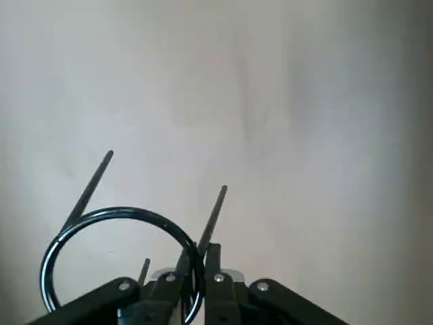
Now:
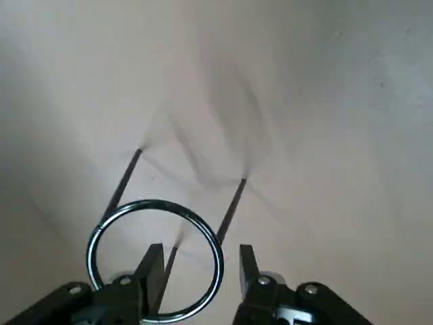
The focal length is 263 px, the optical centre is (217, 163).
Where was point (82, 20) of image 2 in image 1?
[34, 39]
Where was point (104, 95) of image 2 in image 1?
[38, 101]
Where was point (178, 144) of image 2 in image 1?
[88, 156]
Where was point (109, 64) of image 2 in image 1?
[48, 79]
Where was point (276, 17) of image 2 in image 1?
[184, 88]
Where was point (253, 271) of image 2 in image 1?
on the gripper
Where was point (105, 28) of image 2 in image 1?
[51, 51]
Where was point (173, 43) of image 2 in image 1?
[102, 81]
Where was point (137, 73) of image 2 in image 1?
[69, 93]
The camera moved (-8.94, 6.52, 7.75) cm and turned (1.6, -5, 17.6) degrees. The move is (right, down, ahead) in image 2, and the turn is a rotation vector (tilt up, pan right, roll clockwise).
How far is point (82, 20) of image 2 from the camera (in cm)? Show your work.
In image 1: (34, 39)
Lens distortion: small
Corrected for the turn = (34, 39) rotated by (-1.6, 5, -17.6) degrees = (42, 108)
Parallax in y = 108 − 20 = 88 px
Pixels from centre = 108 − 163 = -55 px
Depth = (focal length × move down − pixels from centre × move ahead) / parallax = (263 × 6.52 − (-55) × 7.75) / 88 = (1714.76 − (-426.25)) / 88 = 2141.01 / 88 = 24.3 cm
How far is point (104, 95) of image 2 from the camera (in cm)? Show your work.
In image 1: (38, 101)
Lens distortion: small
Corrected for the turn = (38, 101) rotated by (-1.6, 5, -17.6) degrees = (62, 162)
Parallax in y = 162 − 95 = 67 px
Pixels from centre = 162 − 163 = -1 px
Depth = (focal length × move down − pixels from centre × move ahead) / parallax = (263 × 6.52 − (-1) × 7.75) / 67 = (1714.76 − (-7.75)) / 67 = 1722.51 / 67 = 25.7 cm
